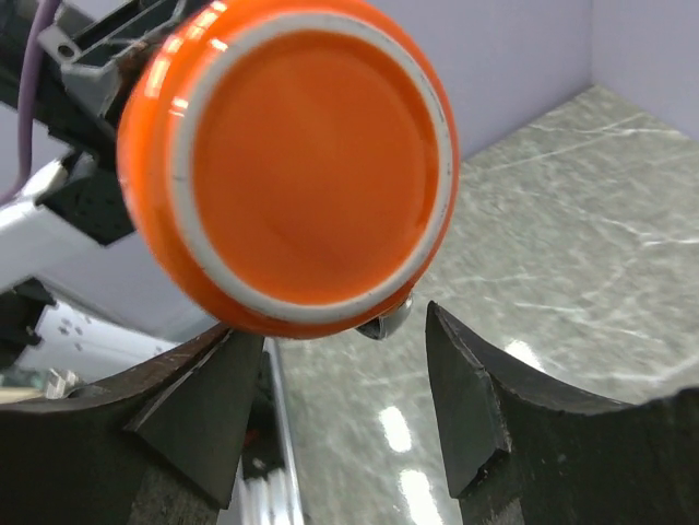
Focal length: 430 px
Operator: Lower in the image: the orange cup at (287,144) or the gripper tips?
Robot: the gripper tips
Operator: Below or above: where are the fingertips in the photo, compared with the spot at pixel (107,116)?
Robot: below
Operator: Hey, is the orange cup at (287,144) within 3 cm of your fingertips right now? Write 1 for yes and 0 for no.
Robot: 0
